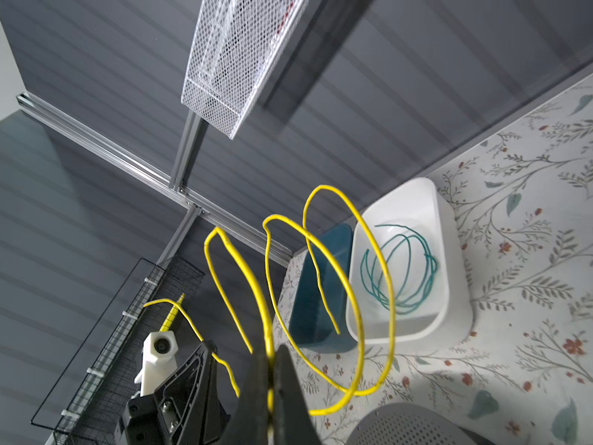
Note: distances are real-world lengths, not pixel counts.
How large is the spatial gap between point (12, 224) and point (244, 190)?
0.579 m

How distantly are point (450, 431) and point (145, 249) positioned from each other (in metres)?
0.740

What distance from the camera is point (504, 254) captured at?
0.330 metres

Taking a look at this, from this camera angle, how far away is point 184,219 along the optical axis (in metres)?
0.785

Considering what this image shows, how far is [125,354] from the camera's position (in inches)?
22.36

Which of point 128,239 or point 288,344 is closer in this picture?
point 288,344

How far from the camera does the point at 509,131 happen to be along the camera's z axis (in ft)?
1.333

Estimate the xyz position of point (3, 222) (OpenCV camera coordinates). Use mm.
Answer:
(-709, 0, 535)

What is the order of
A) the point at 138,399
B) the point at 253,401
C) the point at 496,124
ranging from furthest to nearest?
the point at 496,124 → the point at 138,399 → the point at 253,401

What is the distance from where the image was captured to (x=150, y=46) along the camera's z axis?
0.475 meters

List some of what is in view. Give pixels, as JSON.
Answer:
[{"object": "green cable", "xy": [411, 271]}]

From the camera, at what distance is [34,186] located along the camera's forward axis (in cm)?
59.3

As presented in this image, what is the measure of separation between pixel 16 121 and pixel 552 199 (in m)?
1.154

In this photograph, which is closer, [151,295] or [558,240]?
[558,240]

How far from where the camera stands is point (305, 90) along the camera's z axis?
0.483m

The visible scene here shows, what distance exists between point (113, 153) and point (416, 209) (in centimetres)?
84.2

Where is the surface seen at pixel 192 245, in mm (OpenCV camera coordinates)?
(-336, 69, 770)

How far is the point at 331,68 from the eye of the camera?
0.444 meters
